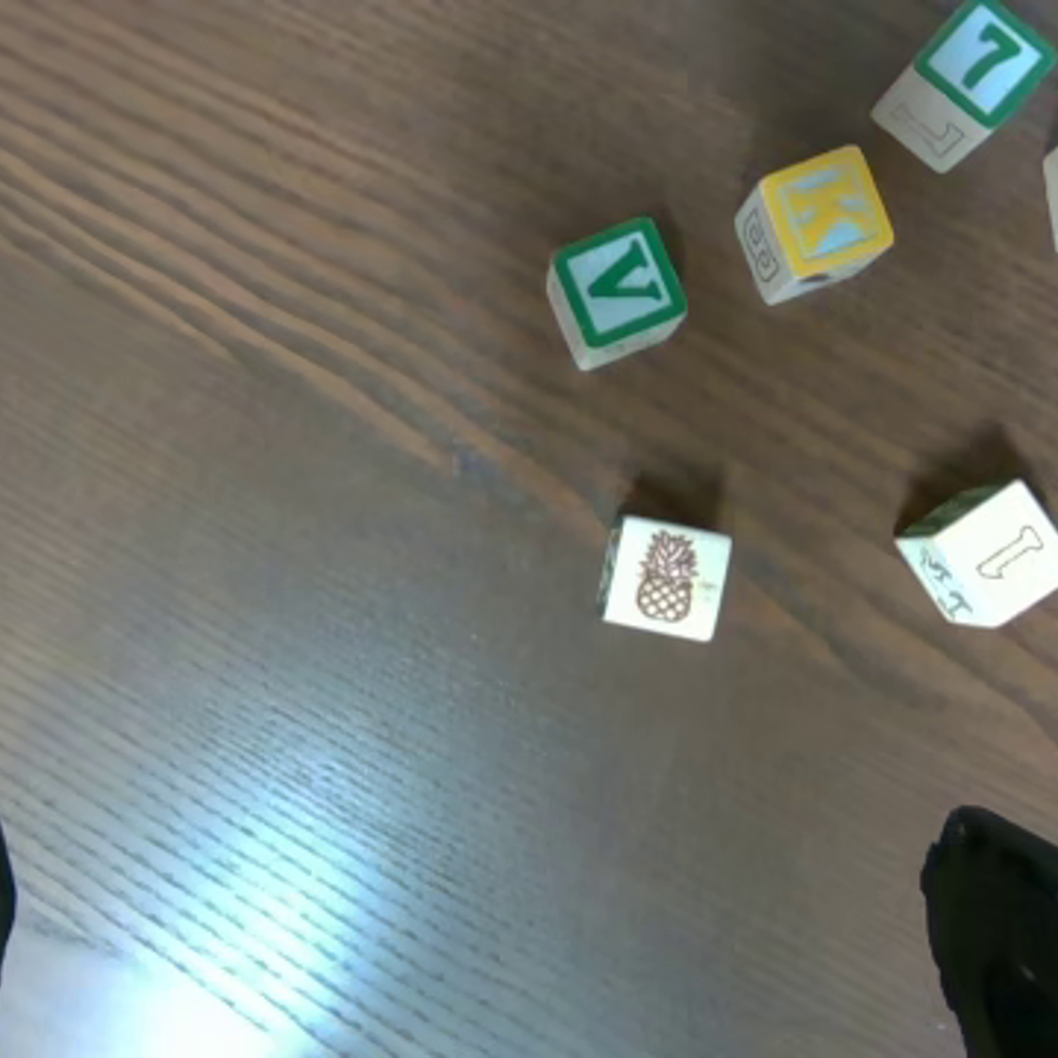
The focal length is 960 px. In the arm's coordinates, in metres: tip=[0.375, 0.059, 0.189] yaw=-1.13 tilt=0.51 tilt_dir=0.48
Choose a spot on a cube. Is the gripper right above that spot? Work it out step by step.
Cube: pixel (991, 559)
Going straight down, the gripper lands at: (466, 676)
Gap right in the image ≈ 0.142 m
Gap up in the image ≈ 0.037 m
Image right, in the arm's axes = (cos(yaw), sin(yaw)) = (cos(-1.13), sin(-1.13)) = (0.427, -0.904)
Image up, in the arm's axes = (-sin(yaw), cos(yaw)) = (0.904, 0.427)
Move = gap right × image right + gap up × image up = 0.142 × (0.427, -0.904) + 0.037 × (0.904, 0.427) = (0.094, -0.113) m
New position = tip + move = (0.375, 0.059) + (0.094, -0.113) = (0.469, -0.054) m
Length of the move = √(0.094² + (-0.113)²) = 0.147 m
Lined up (within 0.02 m)? 0.147 ≥ 0.02, so no
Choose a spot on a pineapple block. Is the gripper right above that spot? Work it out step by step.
Pineapple block: pixel (665, 568)
Going straight down, the gripper lands at: (466, 676)
Gap right in the image ≈ 0.054 m
Gap up in the image ≈ 0.033 m
Image right, in the arm's axes = (cos(yaw), sin(yaw)) = (cos(-1.13), sin(-1.13)) = (0.427, -0.904)
Image up, in the arm's axes = (-sin(yaw), cos(yaw)) = (0.904, 0.427)
Move = gap right × image right + gap up × image up = 0.054 × (0.427, -0.904) + 0.033 × (0.904, 0.427) = (0.053, -0.035) m
New position = tip + move = (0.375, 0.059) + (0.053, -0.035) = (0.428, 0.024) m
Length of the move = √(0.053² + (-0.035)²) = 0.064 m
Lined up (within 0.02 m)? 0.064 ≥ 0.02, so no
